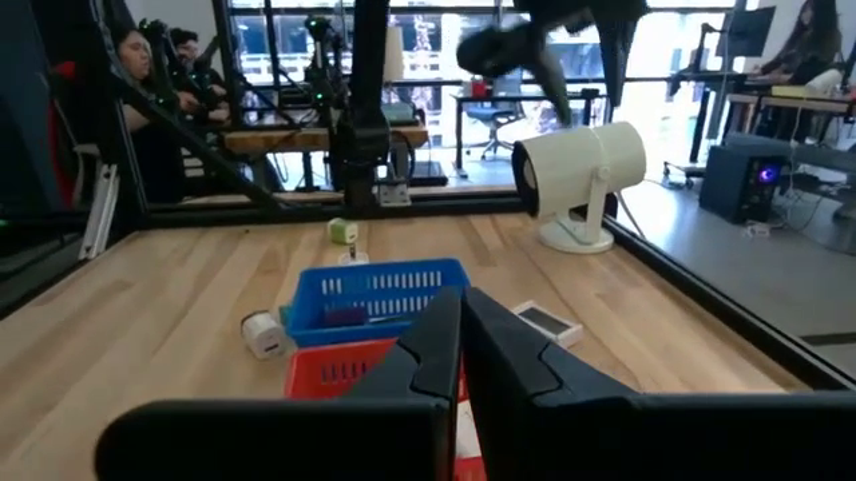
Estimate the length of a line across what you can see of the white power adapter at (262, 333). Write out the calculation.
True size ~ 4.2 cm
Edges: (256, 313), (271, 357)
Size in pixels = sqrt((271 - 256)**2 + (357 - 313)**2) = 46 px
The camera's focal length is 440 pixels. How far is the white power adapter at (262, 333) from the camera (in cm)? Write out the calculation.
Distance = focal length * true size / size in pixels = 440 * 4.2 / 46 = 40.2 cm
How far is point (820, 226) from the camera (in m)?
2.720
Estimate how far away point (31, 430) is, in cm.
30.9
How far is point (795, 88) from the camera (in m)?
2.828
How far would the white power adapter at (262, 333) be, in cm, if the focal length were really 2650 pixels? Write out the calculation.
Distance = focal length * true size / size in pixels = 2650 * 4.2 / 46 = 242.0 cm
